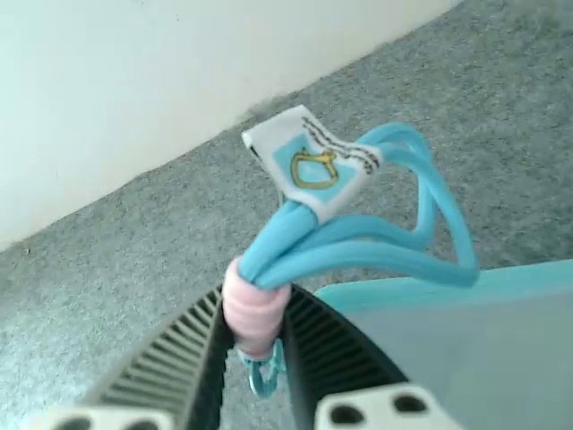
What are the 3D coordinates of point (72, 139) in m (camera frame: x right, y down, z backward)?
(-0.219, -0.082, -0.417)

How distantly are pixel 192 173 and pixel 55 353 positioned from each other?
0.666 feet

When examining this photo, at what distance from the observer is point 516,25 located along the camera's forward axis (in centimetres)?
34.4

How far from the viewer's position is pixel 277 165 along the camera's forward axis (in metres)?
0.10

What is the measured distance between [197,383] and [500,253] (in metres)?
0.23

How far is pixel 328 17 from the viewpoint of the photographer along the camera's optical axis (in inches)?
15.98

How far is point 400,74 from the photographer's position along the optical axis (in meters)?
0.36

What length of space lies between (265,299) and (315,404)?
0.03 meters

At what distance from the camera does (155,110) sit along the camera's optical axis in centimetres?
42.2

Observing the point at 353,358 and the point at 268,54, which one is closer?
the point at 353,358

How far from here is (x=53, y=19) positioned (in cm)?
33.9

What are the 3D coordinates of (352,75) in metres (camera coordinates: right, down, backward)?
(0.064, -0.137, -0.387)

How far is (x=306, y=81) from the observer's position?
43.5 centimetres

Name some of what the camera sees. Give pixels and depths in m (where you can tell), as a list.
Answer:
- white tag [308,162]: 0.102 m
- pink sleeve [252,305]: 0.103 m
- looped light blue cord [394,255]

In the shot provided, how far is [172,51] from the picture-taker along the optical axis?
386 millimetres

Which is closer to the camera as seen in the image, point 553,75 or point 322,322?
point 322,322

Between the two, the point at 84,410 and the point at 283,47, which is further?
the point at 283,47

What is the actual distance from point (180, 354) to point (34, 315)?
37.2cm
